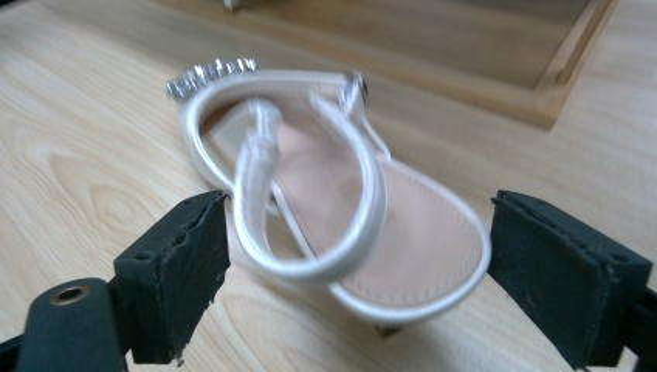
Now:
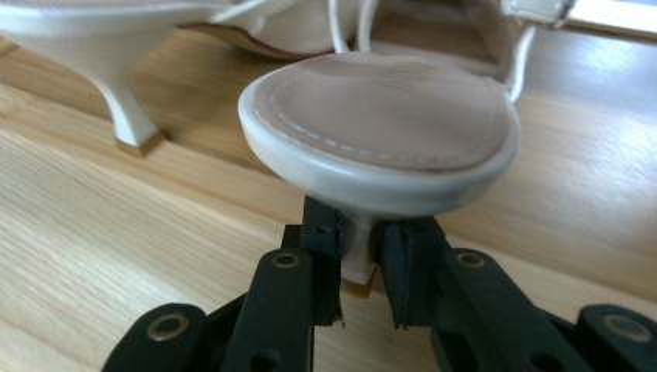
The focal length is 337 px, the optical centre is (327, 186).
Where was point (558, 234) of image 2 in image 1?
[402, 46]
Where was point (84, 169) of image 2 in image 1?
[208, 22]
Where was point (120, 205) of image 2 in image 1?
[220, 32]
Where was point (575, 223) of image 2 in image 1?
[413, 43]
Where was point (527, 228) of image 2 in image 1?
[389, 43]
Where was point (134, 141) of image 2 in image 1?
[230, 5]
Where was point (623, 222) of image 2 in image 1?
[437, 44]
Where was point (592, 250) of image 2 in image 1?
[413, 50]
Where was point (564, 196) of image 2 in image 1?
[417, 35]
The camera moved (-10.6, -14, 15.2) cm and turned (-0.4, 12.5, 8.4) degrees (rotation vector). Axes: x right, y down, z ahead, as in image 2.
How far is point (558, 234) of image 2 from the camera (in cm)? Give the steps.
Same point in image 1: (402, 46)
Lens distortion: small
Corrected for the turn = (402, 46) rotated by (0.4, -12.5, -8.4) degrees = (307, 42)
Shift in x = 307 - 558 = -251 px
Pixels from centre = 307 - 327 = -20 px
Depth = (focal length × move right - pixels from centre × move ahead) / shift = (337 × (-10.6) - (-20) × 15.2) / (-251) = (-3572.2 - (-304)) / (-251) = -3268.2 / (-251) = 13.0 cm
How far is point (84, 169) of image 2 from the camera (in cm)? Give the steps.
Same point in image 1: (208, 22)
Lens distortion: small
Corrected for the turn = (208, 22) rotated by (0.4, -12.5, -8.4) degrees = (89, 26)
Shift in y = 26 - 169 = -143 px
Pixels from centre = 26 - 186 = -160 px
Depth = (focal length × move down - pixels from centre × move ahead) / shift = (337 × (-14) - (-160) × 15.2) / (-143) = (-4718 - (-2432)) / (-143) = -2286 / (-143) = 16.0 cm
